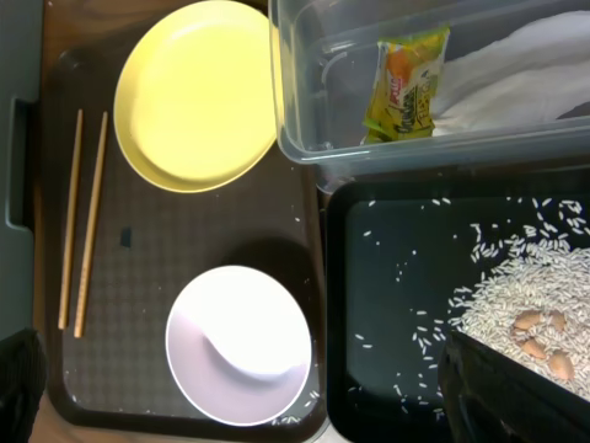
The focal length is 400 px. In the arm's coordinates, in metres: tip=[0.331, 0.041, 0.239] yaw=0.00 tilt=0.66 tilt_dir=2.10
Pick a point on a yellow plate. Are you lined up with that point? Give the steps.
Yellow plate: at (193, 116)
Going straight down, the gripper lands at: (350, 300)
Offset right in the image ≈ -0.143 m
Offset up in the image ≈ 0.172 m
Image right, in the arm's axes = (cos(yaw), sin(yaw)) = (cos(0.00), sin(0.00)) = (1.000, 0.000)
Image up, in the arm's axes = (-sin(yaw), cos(yaw)) = (0.000, 1.000)
Move = offset right × image right + offset up × image up = -0.143 × (1.000, 0.000) + 0.172 × (0.000, 1.000) = (-0.143, 0.172) m
New position = tip + move = (0.331, 0.041) + (-0.143, 0.172) = (0.188, 0.213) m
Length of the move = √((-0.143)² + 0.172²) = 0.224 m
Lined up (within 0.02 m)? 0.224 ≥ 0.02, so no
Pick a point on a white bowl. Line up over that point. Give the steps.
White bowl: at (239, 342)
Going straight down, the gripper lands at: (350, 300)
Offset right in the image ≈ -0.096 m
Offset up in the image ≈ -0.039 m
Image right, in the arm's axes = (cos(yaw), sin(yaw)) = (cos(0.00), sin(0.00)) = (1.000, 0.000)
Image up, in the arm's axes = (-sin(yaw), cos(yaw)) = (0.000, 1.000)
Move = offset right × image right + offset up × image up = -0.096 × (1.000, 0.000) + (-0.039) × (0.000, 1.000) = (-0.096, -0.039) m
New position = tip + move = (0.331, 0.041) + (-0.096, -0.039) = (0.235, 0.002) m
Length of the move = √((-0.096)² + (-0.039)²) = 0.104 m
Already lined up (within 0.02 m)? 0.104 ≥ 0.02, so no
